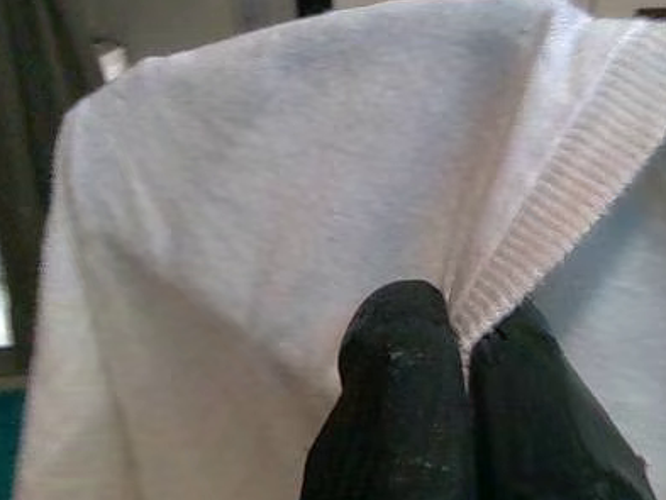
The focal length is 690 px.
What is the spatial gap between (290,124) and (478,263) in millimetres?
47

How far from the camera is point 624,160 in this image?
0.266ft

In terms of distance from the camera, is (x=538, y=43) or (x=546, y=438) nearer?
(x=546, y=438)

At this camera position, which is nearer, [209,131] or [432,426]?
[432,426]

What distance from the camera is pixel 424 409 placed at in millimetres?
64

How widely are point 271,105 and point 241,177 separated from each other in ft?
0.049

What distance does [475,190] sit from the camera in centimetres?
9.6

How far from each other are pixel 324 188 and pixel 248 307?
0.029 metres

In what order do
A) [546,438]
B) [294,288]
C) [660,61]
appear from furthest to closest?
1. [294,288]
2. [660,61]
3. [546,438]

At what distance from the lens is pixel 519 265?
0.264ft

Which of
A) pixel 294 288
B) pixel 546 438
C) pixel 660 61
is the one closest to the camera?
pixel 546 438

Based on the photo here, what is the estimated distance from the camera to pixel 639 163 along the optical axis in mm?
80

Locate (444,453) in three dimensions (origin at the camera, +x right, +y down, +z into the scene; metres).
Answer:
(0.010, 0.018, 0.061)

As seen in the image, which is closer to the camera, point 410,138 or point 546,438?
point 546,438

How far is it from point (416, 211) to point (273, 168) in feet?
0.084

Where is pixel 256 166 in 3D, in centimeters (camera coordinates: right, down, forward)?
(-1.3, -1.5, 12.2)

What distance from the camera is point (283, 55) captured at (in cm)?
12.7

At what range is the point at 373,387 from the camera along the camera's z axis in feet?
0.222

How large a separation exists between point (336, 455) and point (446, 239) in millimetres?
45

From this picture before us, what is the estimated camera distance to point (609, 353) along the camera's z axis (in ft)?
0.340

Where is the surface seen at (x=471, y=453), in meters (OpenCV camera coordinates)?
(0.013, 0.019, 0.063)

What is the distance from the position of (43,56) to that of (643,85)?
114.1 centimetres

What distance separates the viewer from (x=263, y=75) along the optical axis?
0.415 ft
